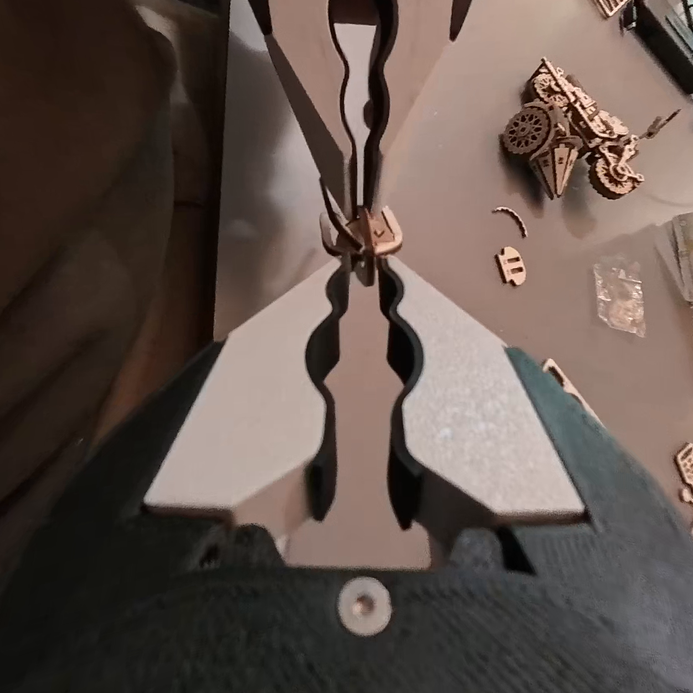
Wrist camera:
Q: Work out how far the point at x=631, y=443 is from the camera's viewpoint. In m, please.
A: Its depth is about 0.330 m.
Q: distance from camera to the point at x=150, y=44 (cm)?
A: It's about 14.8 cm away.
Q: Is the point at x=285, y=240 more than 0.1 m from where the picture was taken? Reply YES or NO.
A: YES
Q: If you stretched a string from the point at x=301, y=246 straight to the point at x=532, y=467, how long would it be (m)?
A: My estimate is 0.185 m.
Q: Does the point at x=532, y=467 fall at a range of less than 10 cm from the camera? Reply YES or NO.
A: YES
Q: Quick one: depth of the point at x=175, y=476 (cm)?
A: 7.2 cm or so.
